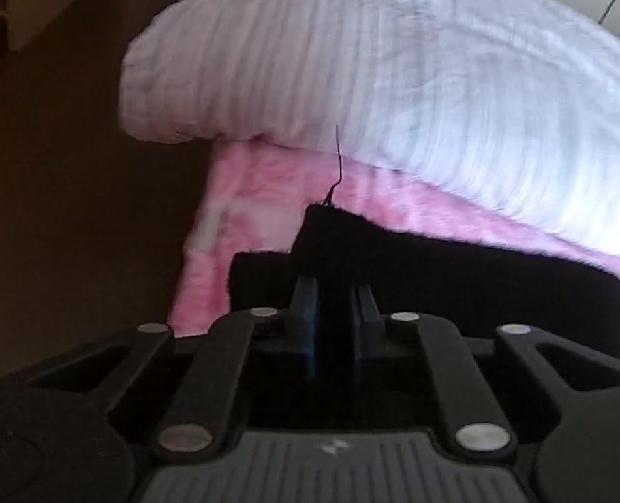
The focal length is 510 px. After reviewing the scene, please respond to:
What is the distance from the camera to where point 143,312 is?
0.911 m

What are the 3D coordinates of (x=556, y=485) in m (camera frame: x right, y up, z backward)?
(0.029, -0.030, -0.052)

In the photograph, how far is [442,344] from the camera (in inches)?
3.58

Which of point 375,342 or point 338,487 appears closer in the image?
point 338,487

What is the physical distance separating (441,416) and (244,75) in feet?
1.347

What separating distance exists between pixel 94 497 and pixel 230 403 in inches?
1.03

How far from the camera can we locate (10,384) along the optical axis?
0.072 meters

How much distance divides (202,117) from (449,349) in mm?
393

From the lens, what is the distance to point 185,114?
1.432 ft

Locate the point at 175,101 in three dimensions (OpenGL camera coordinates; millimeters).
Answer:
(-122, 131, -432)

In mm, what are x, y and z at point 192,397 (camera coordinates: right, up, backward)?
(-18, -23, -74)

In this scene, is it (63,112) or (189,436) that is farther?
(63,112)

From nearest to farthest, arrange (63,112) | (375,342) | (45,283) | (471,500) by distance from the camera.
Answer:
(471,500)
(375,342)
(45,283)
(63,112)

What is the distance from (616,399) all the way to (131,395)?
7.5cm

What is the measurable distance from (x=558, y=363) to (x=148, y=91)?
432 mm

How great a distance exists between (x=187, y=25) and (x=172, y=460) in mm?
479

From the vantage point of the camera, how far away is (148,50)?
0.447 m

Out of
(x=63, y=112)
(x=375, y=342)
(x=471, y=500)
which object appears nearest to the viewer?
(x=471, y=500)

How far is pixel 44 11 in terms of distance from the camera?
1274mm

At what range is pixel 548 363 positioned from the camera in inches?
3.18

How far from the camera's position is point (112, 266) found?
3.105 ft

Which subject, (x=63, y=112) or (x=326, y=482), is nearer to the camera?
(x=326, y=482)

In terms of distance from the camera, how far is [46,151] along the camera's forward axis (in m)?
1.046
